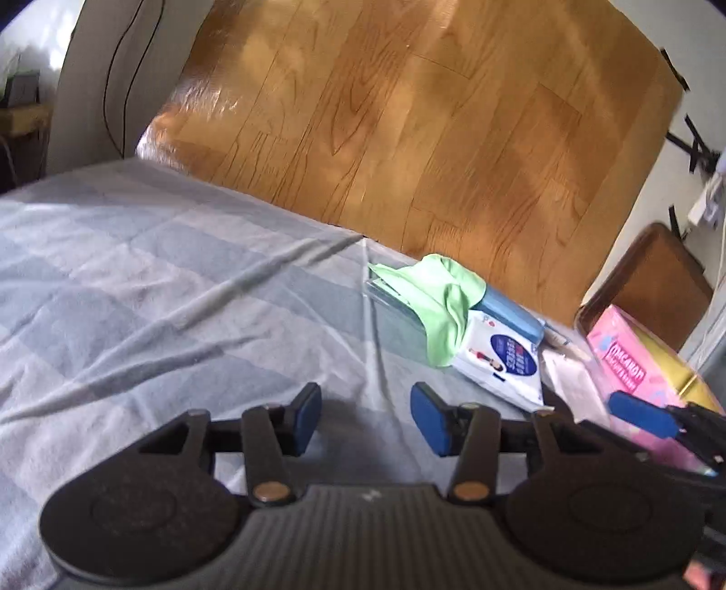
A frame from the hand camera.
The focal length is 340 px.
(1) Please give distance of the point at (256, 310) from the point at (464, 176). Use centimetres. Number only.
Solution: 37.4
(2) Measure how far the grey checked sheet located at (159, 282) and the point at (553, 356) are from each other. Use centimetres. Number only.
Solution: 36.6
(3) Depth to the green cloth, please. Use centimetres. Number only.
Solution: 27.7
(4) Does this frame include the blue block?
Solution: yep
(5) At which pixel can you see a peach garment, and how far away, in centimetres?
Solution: no peach garment visible
